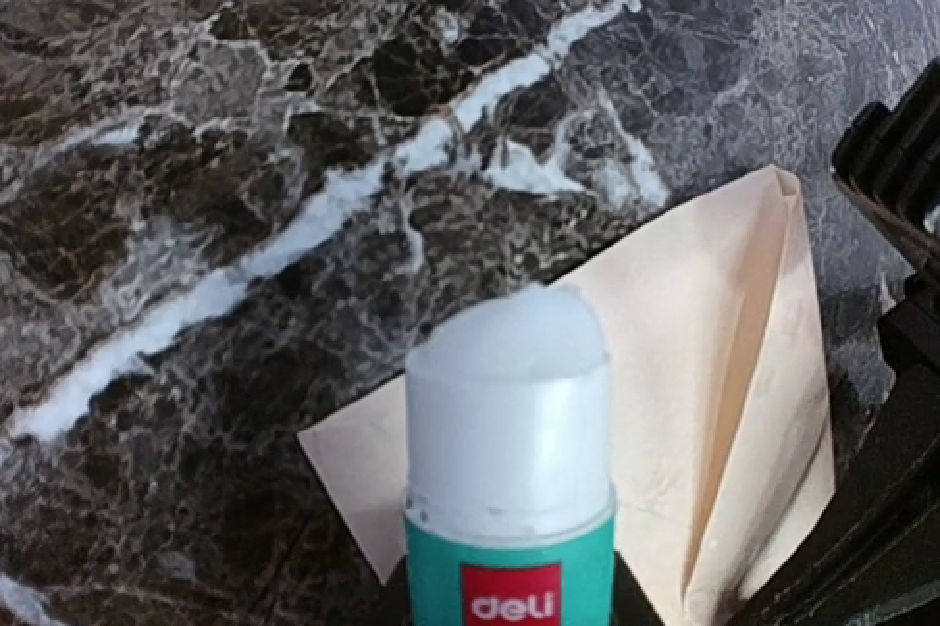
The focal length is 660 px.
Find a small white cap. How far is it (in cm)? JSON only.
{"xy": [509, 380], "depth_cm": 5.7}
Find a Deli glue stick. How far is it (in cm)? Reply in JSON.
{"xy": [509, 495], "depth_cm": 5.7}
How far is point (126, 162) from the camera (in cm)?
8.1
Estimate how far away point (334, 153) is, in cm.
9.8
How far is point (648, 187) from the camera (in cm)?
13.3
